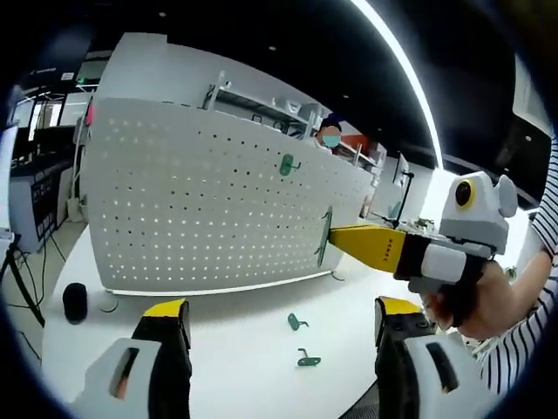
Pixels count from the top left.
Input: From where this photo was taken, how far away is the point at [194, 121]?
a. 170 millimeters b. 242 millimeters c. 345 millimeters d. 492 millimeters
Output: b.
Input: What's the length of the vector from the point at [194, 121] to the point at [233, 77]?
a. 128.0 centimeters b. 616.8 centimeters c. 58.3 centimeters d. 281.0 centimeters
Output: d.
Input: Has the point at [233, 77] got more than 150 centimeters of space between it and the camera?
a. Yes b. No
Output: a.
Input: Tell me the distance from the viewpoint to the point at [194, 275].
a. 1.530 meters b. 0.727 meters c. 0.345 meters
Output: c.
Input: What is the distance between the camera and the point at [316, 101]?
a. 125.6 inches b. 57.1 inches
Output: a.
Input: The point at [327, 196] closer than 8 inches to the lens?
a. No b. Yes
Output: a.
